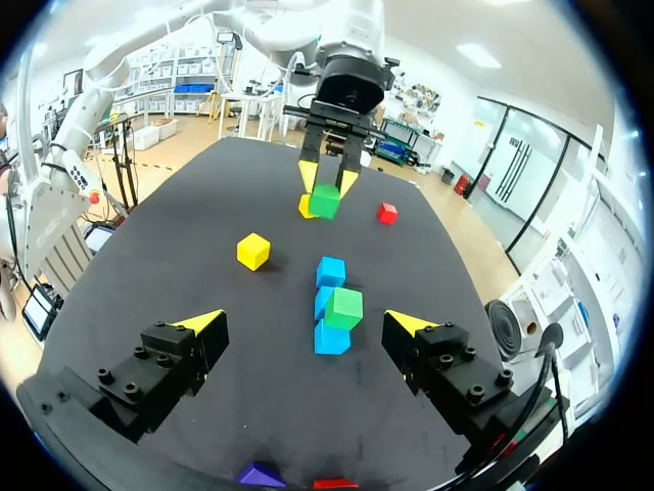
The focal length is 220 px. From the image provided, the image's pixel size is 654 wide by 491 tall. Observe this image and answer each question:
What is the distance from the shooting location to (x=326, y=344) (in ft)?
0.62

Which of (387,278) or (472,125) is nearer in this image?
(387,278)

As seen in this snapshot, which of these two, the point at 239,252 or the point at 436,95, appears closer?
the point at 239,252

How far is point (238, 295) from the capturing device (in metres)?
0.24

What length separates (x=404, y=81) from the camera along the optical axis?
3.19 m

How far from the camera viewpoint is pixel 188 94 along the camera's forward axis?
323.2 cm

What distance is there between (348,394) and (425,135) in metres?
4.71

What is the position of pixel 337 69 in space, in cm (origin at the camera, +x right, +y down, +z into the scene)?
(2.5, -16.6, 16.4)

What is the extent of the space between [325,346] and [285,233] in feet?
0.63

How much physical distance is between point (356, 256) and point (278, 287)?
0.14 metres

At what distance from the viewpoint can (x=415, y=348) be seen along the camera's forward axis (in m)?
0.07

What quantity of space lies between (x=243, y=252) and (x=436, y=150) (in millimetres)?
4913

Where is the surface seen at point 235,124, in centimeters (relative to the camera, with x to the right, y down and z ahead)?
(-136.2, -201.8, 329.7)

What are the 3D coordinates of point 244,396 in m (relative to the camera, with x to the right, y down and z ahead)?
(-0.062, 0.147, 0.153)

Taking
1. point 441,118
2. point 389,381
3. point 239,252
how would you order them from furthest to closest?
point 441,118 → point 239,252 → point 389,381

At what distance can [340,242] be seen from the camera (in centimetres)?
35.5

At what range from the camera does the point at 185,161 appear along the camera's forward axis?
6.535 feet

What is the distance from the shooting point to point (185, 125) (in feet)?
9.62

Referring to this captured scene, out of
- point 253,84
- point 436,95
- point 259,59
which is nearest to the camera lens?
point 253,84

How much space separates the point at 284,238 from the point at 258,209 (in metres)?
0.08

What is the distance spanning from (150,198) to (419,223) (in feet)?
1.92

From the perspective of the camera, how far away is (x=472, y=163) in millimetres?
3473

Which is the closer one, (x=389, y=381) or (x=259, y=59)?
(x=389, y=381)
